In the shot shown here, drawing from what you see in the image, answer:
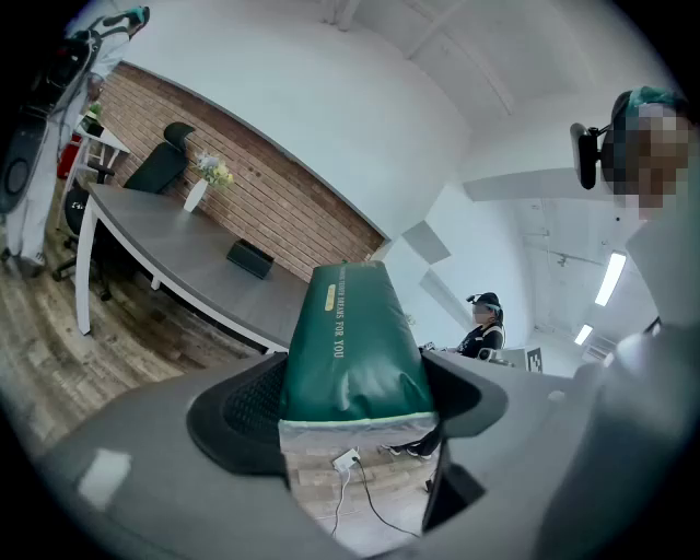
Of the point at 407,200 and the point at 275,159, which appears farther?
the point at 407,200

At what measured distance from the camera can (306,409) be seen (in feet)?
0.209

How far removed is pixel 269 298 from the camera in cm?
65.6

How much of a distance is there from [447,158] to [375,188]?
866 mm

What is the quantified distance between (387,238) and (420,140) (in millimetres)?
923

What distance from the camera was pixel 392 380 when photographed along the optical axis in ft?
0.242

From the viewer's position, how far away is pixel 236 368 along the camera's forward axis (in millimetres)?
68

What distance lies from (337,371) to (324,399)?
16 mm

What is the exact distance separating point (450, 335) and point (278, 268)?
219.5cm

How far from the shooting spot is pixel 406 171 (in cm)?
113.6

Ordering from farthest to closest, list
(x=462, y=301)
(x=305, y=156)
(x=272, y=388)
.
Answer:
(x=462, y=301)
(x=305, y=156)
(x=272, y=388)

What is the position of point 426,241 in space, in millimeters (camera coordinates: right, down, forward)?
(562, -277, 1171)

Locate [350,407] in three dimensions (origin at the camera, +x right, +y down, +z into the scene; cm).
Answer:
(0.0, 6.1, 6.6)

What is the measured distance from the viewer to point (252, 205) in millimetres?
1008

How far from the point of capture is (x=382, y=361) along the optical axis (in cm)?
8.3

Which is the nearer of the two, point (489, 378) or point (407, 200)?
point (489, 378)

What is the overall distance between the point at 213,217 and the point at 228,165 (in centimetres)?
38.4

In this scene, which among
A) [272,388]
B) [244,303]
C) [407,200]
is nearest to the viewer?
[272,388]

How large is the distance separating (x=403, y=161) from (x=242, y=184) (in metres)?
1.210

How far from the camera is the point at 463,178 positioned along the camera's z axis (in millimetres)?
1068

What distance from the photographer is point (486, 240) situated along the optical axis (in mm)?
1499

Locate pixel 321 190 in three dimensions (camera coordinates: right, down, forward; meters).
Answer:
(-0.225, -0.642, 1.125)

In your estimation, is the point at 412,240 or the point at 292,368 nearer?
the point at 292,368
